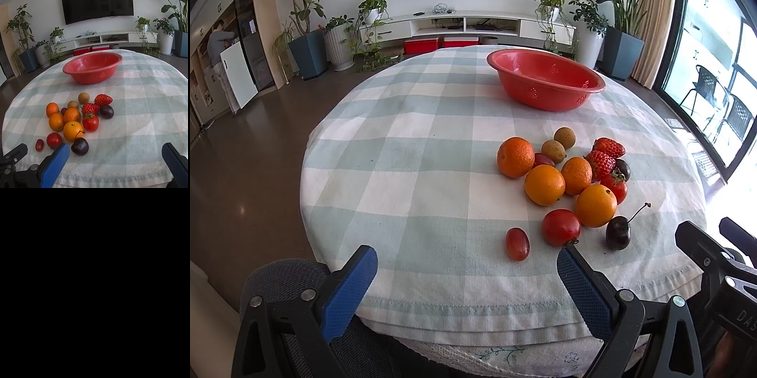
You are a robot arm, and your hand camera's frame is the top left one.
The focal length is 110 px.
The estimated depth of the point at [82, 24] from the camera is 2.02 m.
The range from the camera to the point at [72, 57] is 0.65 m.
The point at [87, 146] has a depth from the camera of 0.17 m.
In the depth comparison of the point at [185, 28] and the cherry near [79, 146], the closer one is the cherry near [79, 146].
